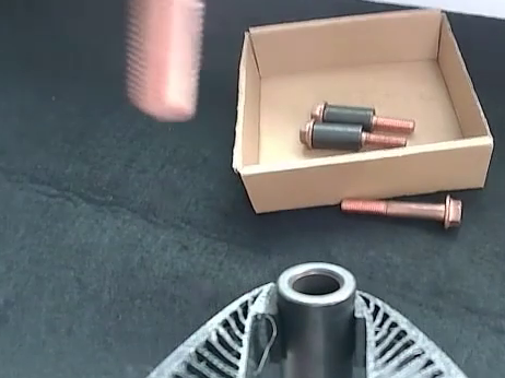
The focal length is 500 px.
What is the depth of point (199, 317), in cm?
28.8
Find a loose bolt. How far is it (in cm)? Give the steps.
Location: (402, 208)
Edges: (348, 211), (461, 211)
Apparent span = 461 − 348 = 113 px
Actual span ≈ 7.1 cm
Distance = focal length × actual span / apparent span = 500 × 7.1 / 113 = 31.4 cm
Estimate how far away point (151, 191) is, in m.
0.350
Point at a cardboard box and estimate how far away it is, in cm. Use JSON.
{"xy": [364, 173], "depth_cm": 30.4}
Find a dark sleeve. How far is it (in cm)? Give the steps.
Location: (317, 347)
Edges: (281, 343), (354, 343)
Apparent span = 354 − 281 = 73 px
Actual span ≈ 1.8 cm
Distance = focal length × actual span / apparent span = 500 × 1.8 / 73 = 12.3 cm
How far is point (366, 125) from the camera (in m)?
0.344
